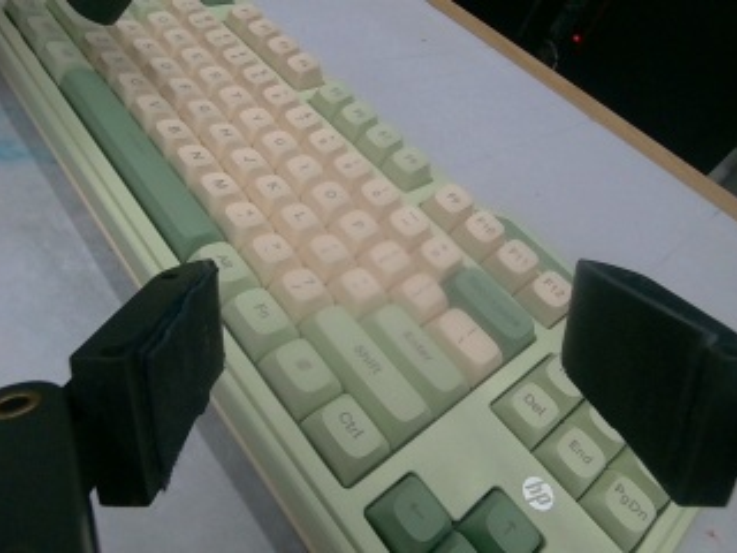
Let me know whether the spot at (72,323) is farther from the camera than 3 in.
yes
nearer the camera? the spot at (180,316) or the spot at (240,123)
Tell me briefly.
the spot at (180,316)
Estimate the distance between the camera and the spot at (632,180). Roughly is fine. Tell me briefly.
15 in or so.
Judging by depth only, is the spot at (247,427) nearer to the viewer than the spot at (622,335)?
no
From the camera, how far is the spot at (503,33)? Roughly is fine. Answer in a sentence.
That's 66 in.
Measure the spot at (247,427) to the spot at (180,316), straight line. Roughly is fine. Answer in a sentence.
It comes to 3 in.
